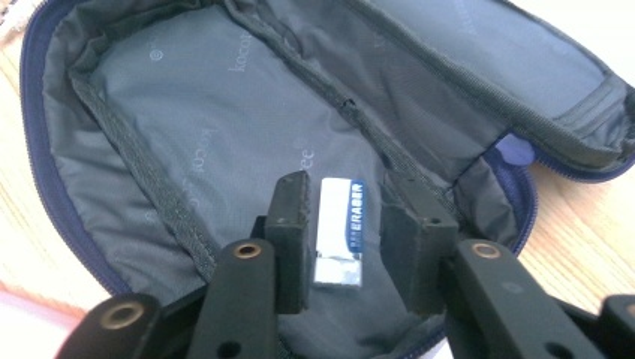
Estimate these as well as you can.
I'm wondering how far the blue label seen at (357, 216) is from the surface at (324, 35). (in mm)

roughly 98 mm

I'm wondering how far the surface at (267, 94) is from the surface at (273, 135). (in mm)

roughly 25 mm

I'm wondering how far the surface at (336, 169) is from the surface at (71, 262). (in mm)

roughly 124 mm

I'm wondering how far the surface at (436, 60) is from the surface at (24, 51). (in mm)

roughly 172 mm

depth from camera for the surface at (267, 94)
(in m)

0.168 m from the camera.

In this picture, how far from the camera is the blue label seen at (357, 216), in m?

Approximately 0.131 m.

